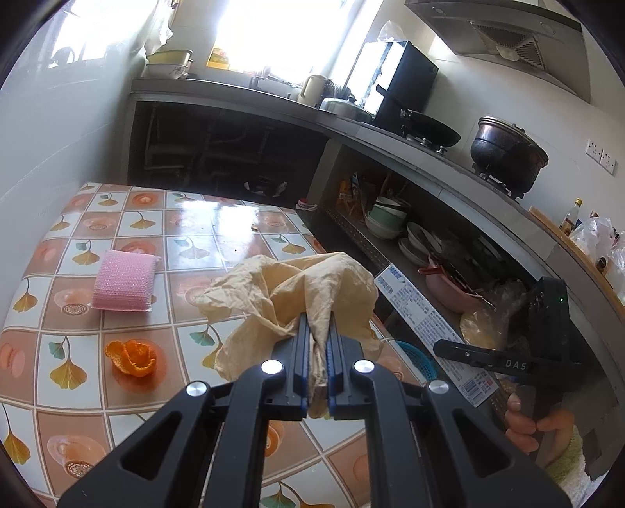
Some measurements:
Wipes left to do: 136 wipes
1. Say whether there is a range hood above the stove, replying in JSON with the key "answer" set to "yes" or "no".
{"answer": "yes"}
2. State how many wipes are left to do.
There are 136 wipes left to do.
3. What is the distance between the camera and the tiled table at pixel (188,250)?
37.2 cm
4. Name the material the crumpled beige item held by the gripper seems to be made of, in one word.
Fabric
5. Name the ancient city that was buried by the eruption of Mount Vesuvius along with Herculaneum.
Pompeii
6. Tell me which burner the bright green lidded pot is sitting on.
The lidded pot on the stove is dark, not bright green, and it sits on the burner beneath the range hood.
